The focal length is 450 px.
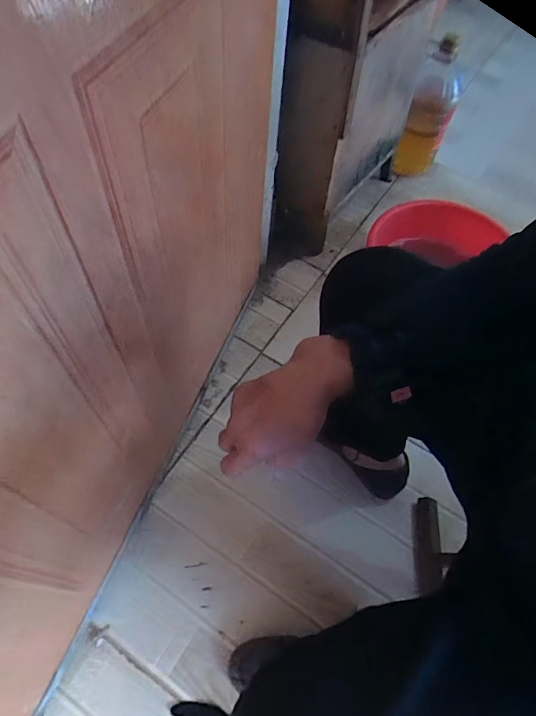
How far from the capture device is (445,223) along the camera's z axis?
45.22 inches

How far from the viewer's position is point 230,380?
1004 mm

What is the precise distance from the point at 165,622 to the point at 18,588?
36.4 cm

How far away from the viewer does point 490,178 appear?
1449 millimetres

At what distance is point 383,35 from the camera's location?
0.78 meters

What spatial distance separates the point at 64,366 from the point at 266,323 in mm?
707

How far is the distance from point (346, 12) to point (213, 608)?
40.41 inches

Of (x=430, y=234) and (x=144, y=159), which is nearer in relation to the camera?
(x=144, y=159)

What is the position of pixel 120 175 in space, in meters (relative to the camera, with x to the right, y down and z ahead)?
(-0.130, -0.161, 0.395)

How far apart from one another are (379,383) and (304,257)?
2.479 ft

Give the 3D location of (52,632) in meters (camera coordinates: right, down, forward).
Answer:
(-0.287, 0.364, 0.596)

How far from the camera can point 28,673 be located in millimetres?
587

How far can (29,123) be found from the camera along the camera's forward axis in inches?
11.17

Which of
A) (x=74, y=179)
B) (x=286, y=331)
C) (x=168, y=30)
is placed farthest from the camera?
(x=286, y=331)

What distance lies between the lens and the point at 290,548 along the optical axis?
0.83 meters

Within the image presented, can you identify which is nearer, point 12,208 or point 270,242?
point 12,208

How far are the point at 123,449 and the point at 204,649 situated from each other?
1.263 feet

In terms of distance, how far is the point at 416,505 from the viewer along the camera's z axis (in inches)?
34.38

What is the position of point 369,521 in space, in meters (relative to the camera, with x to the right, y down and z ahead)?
(0.196, 0.313, 0.864)

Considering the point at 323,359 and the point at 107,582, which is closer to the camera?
the point at 323,359

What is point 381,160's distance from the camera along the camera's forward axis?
120.3cm

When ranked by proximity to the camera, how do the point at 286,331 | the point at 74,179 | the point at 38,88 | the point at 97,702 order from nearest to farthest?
the point at 38,88, the point at 74,179, the point at 97,702, the point at 286,331

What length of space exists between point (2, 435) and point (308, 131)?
785 millimetres
